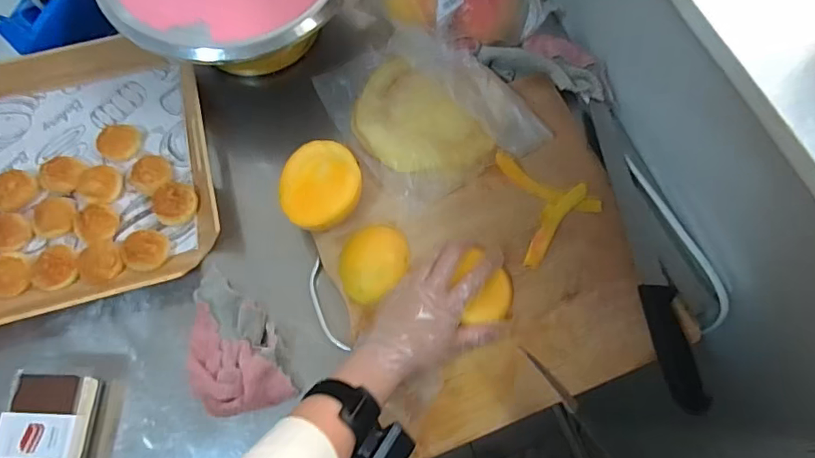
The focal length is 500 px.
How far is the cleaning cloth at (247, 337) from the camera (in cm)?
51.8
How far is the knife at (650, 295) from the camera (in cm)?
53.8
